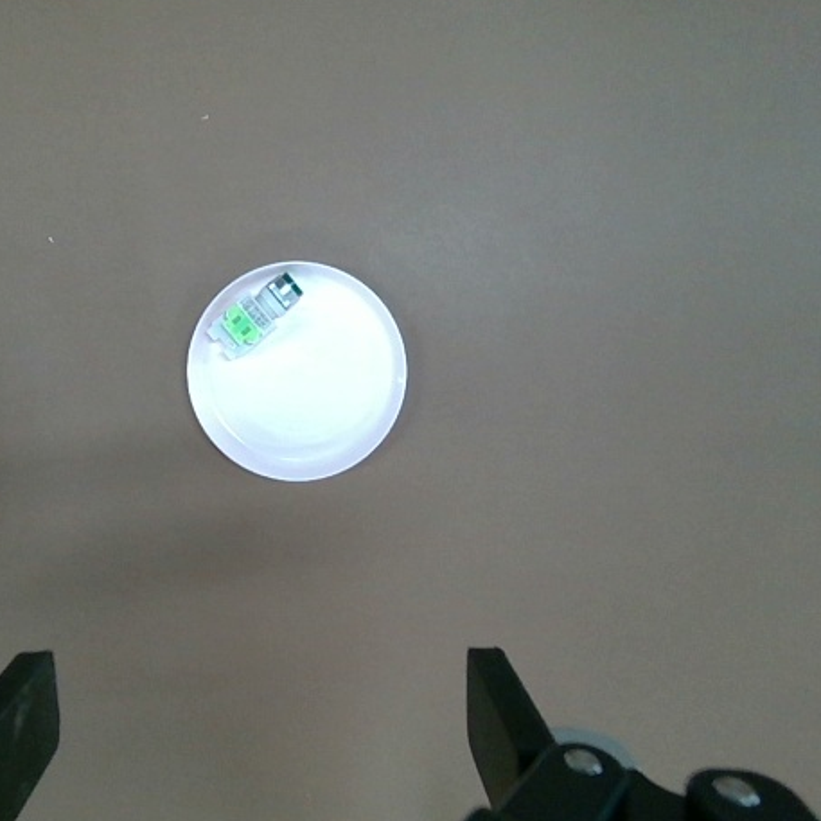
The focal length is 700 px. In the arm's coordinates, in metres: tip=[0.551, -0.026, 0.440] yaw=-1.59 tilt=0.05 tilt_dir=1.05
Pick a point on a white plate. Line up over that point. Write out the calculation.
White plate: at (322, 424)
Going straight down, the gripper lands at: (311, 428)
Error right in the picture: about 0.009 m
Error up in the picture: about 0.003 m
Picture right, in the arm's axes = (cos(yaw), sin(yaw)) = (cos(-1.59), sin(-1.59)) = (-0.019, -1.000)
Picture up, in the arm's axes = (-sin(yaw), cos(yaw)) = (1.000, -0.019)
Move = error right * picture right + error up * picture up = 0.009 * (-0.019, -1.000) + 0.003 * (1.000, -0.019) = (0.003, -0.009) m
Target = tip + move = (0.551, -0.026) + (0.003, -0.009) = (0.554, -0.035) m
Distance to move = sqrt(0.003^2 + (-0.009)^2) = 0.009 m
Lined up to begin with (within 0.02 m)? 0.009 < 0.02, so yes
